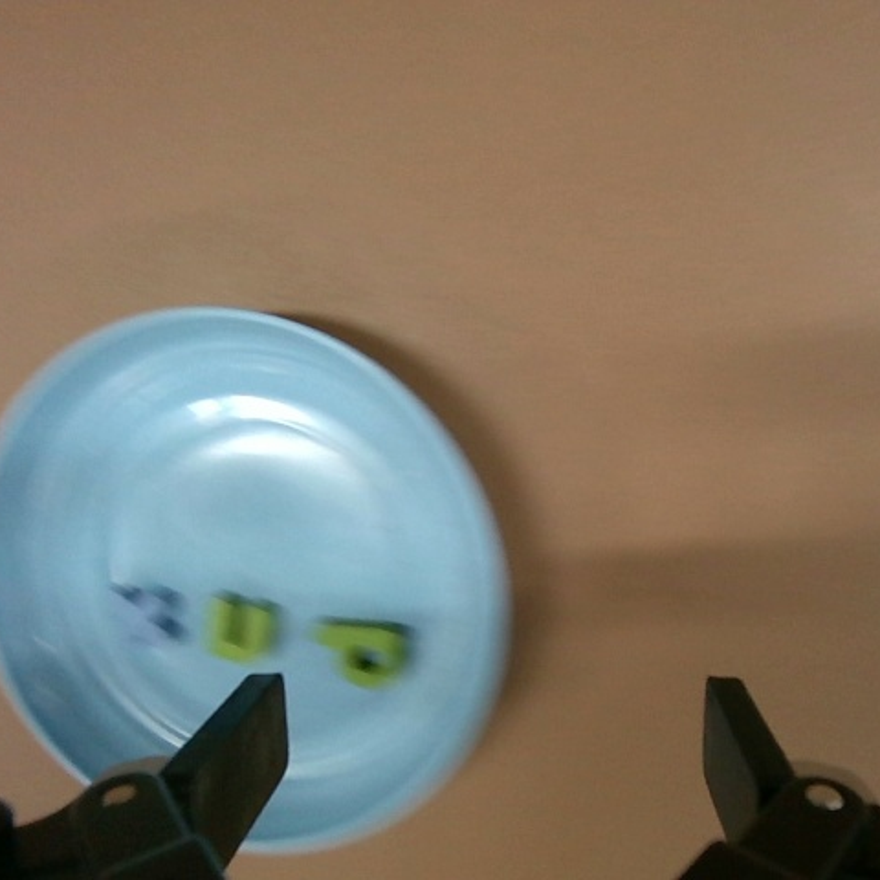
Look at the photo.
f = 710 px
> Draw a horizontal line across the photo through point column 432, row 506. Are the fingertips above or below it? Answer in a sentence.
The fingertips appear below point column 432, row 506 in the photo.
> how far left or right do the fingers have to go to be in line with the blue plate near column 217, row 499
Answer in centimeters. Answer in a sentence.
The arm's lateral step to align the jaws with the blue plate is 11.2cm left.
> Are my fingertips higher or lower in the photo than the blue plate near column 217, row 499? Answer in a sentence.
The fingertips are lower in the photo.
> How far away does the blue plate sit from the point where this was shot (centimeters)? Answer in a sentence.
The image puts the blue plate at a depth of 26.9cm.
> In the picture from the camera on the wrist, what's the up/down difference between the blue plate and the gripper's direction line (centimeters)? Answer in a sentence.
For the arm to point straight at the blue plate, its up/down shift in the gripper's own frame is 3.3cm up.
